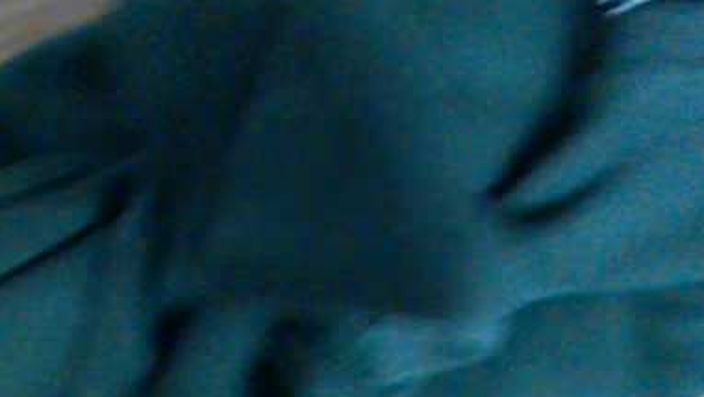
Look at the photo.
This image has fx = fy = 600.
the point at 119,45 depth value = 0.169 m
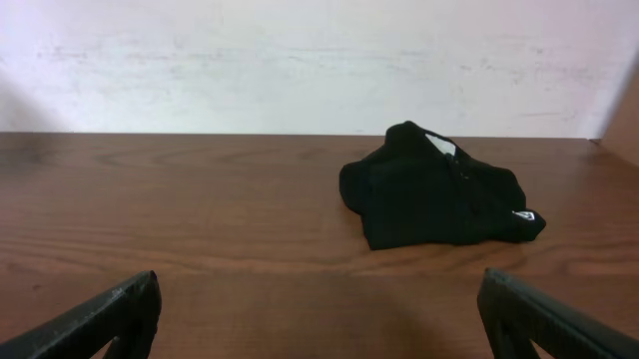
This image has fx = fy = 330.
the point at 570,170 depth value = 0.518 m
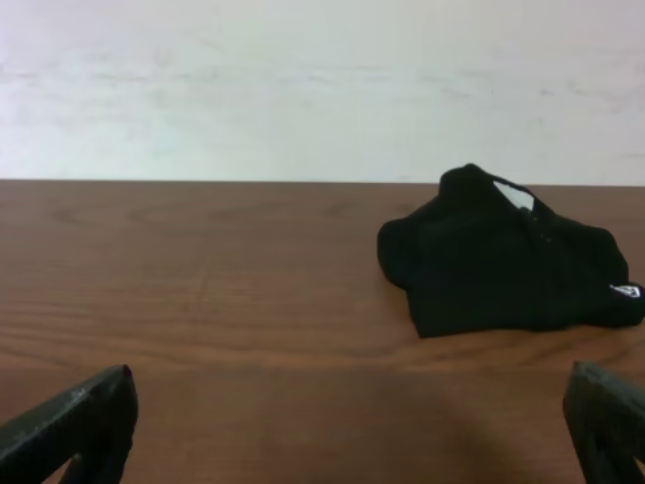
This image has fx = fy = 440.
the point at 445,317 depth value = 0.351 m
